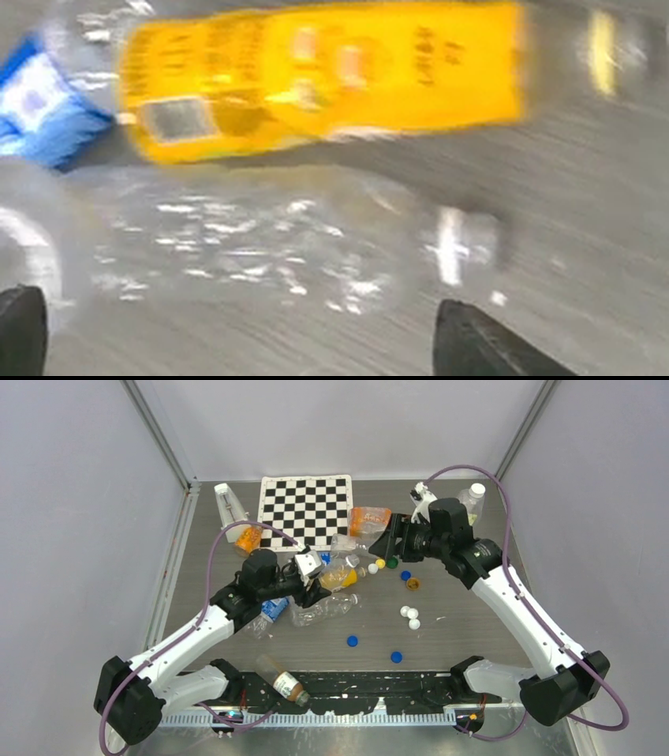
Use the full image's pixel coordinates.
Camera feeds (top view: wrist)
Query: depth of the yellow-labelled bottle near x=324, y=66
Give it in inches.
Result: The yellow-labelled bottle near x=324, y=66 has a depth from the camera of 14.2 inches.
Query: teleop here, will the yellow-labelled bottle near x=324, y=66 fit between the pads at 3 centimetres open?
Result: no
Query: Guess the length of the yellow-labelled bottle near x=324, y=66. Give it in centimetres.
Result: Judging from the image, the yellow-labelled bottle near x=324, y=66 is about 21.1 centimetres long.
